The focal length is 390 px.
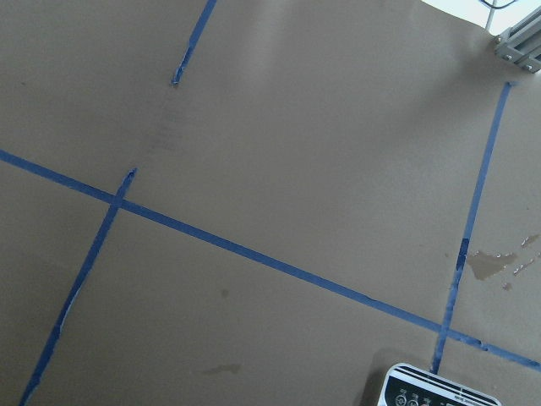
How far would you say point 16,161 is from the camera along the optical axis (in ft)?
1.36

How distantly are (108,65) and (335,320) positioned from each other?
0.39 m

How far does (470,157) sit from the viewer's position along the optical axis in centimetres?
50.6

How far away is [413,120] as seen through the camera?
0.50 metres

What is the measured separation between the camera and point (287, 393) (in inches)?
16.68

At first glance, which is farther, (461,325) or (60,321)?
(461,325)

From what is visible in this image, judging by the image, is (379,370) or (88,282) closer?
(88,282)

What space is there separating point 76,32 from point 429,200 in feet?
1.51

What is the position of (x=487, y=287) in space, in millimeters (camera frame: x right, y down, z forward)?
(266, 101, 483)

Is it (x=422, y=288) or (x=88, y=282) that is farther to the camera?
(x=422, y=288)

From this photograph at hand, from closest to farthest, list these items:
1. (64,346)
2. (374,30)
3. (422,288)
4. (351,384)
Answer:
(64,346) → (351,384) → (422,288) → (374,30)

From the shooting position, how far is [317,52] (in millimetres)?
492

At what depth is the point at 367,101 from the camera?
1.620 ft

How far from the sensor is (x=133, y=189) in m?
0.43

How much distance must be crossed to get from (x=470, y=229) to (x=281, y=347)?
0.28 meters

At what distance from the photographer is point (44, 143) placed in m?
0.42

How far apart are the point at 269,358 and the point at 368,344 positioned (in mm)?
114

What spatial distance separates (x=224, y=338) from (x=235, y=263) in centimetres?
8.1

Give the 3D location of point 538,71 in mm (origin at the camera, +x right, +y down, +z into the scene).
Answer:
(370, -185, 541)

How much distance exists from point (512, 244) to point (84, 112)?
538mm

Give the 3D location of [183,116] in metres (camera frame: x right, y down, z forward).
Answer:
(-0.101, -0.102, 0.452)

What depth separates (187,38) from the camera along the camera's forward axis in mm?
466

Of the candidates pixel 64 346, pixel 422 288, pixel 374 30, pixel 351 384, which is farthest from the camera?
pixel 374 30
